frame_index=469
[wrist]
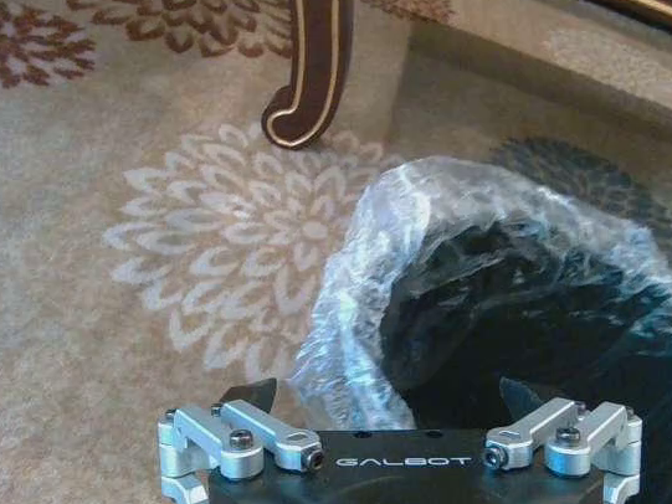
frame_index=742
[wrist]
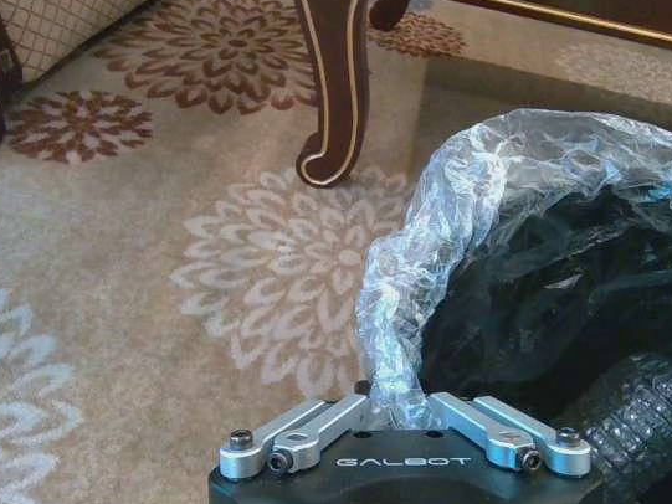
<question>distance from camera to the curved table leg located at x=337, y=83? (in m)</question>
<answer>approximately 0.686 m</answer>
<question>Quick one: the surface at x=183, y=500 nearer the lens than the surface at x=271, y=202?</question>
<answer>yes</answer>
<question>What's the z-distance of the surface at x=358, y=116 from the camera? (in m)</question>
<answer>approximately 0.724 m</answer>
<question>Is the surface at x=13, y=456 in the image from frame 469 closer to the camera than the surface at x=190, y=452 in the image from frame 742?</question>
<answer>yes</answer>
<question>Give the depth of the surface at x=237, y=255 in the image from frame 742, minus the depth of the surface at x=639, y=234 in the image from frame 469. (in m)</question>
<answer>0.386 m</answer>
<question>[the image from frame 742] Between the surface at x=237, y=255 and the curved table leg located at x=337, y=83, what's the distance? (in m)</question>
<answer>approximately 0.271 m</answer>
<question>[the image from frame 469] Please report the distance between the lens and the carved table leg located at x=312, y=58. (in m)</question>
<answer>approximately 0.627 m</answer>
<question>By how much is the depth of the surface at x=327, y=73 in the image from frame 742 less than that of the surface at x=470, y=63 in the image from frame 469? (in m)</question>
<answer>0.388 m</answer>
